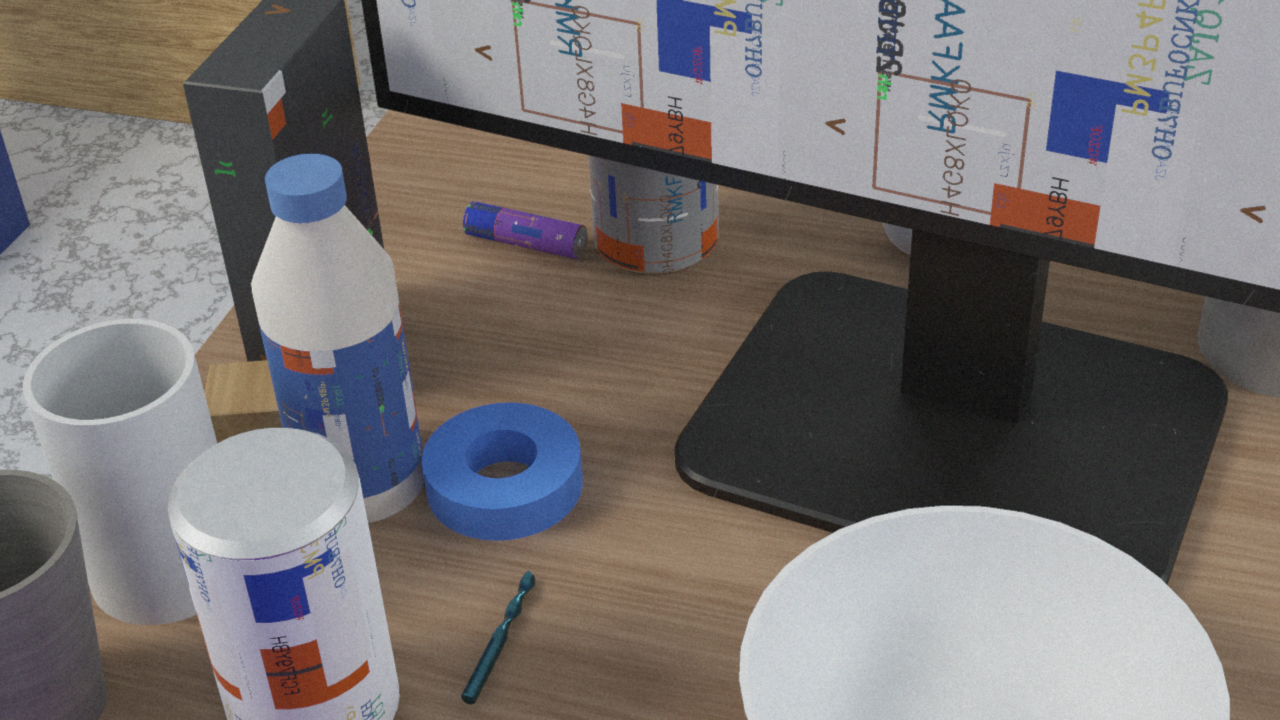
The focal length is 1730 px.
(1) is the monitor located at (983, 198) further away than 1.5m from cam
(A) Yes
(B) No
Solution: B
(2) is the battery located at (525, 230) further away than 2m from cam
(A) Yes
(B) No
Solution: B
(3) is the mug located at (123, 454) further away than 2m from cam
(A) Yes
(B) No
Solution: B
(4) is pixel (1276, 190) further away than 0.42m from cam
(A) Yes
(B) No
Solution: A
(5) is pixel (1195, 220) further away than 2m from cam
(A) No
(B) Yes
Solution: A
